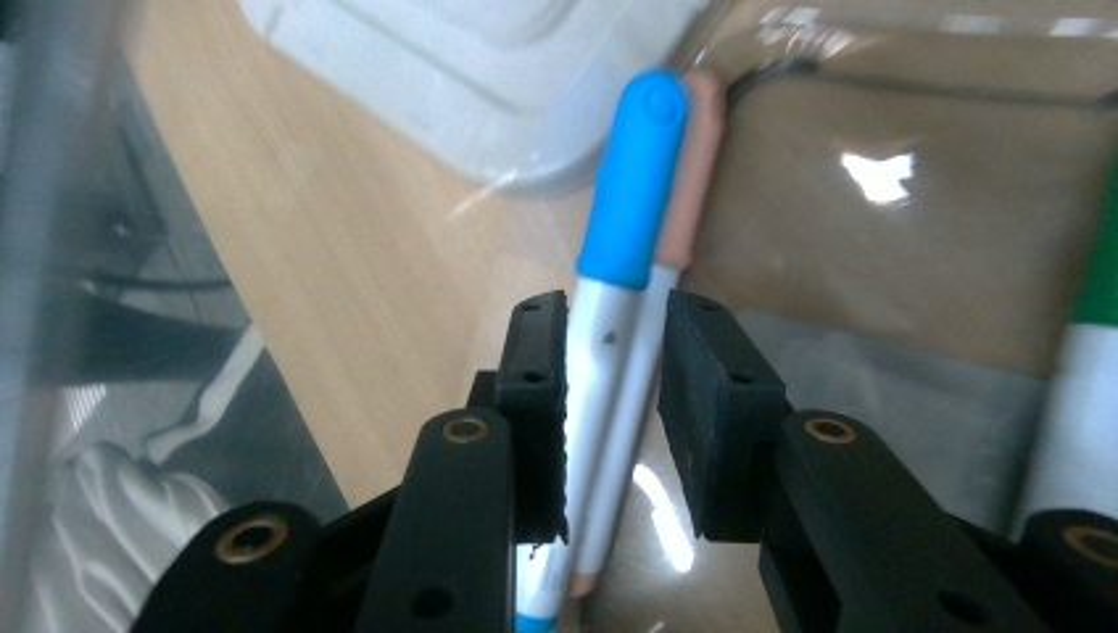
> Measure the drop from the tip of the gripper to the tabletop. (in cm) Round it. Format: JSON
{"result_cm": 4}
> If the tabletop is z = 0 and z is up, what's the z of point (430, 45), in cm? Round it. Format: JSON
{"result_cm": 0}
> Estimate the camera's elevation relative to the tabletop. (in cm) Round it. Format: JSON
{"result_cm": 15}
